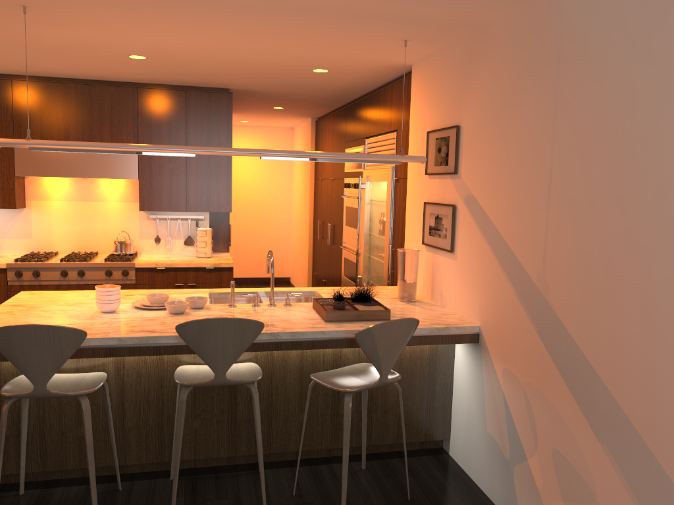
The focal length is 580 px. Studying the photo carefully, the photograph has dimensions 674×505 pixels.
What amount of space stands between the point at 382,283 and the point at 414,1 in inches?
109

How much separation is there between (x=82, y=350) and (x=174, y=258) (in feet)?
9.66

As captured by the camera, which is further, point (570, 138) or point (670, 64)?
point (570, 138)

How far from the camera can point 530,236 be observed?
2.81 meters

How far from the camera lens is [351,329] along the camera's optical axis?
3140 millimetres

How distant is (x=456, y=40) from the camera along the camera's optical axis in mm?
3597

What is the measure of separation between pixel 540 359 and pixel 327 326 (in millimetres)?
1113

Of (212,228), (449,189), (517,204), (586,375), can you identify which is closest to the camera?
(586,375)

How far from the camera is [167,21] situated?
3350 mm

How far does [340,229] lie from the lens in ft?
22.0

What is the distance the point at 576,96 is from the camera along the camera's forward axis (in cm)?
247

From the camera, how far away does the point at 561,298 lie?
257cm

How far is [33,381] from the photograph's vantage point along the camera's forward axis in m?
2.64

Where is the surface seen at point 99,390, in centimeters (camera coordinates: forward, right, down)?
(317, -129, 75)

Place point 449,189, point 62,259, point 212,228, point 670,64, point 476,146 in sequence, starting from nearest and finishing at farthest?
point 670,64
point 476,146
point 449,189
point 62,259
point 212,228

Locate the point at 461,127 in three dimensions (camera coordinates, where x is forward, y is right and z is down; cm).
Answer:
(355, 76, -76)

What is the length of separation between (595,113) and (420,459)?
7.59 ft

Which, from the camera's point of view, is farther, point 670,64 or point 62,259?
point 62,259

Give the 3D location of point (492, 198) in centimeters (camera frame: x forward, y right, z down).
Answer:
(318, 84, -30)

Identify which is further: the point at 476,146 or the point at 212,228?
the point at 212,228

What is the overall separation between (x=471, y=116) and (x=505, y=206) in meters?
0.67

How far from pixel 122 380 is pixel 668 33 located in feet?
9.75

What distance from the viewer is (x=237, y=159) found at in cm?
955
